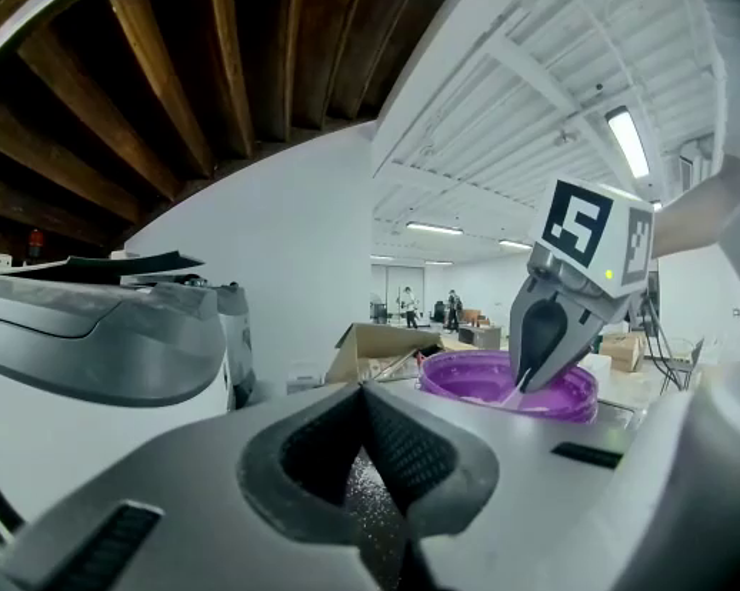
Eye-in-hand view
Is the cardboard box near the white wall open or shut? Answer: It's open.
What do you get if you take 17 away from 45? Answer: 28
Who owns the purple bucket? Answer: The photo doesn't show who owns it.
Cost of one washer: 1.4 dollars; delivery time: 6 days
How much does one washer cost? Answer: 1.4 dollars
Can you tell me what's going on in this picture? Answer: A robot gripper with a black-and-white marker cube reaches into a purple container in a large white room, with another gripper in the foreground and two people in the background.
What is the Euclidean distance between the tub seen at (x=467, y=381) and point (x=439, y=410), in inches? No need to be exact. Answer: 8
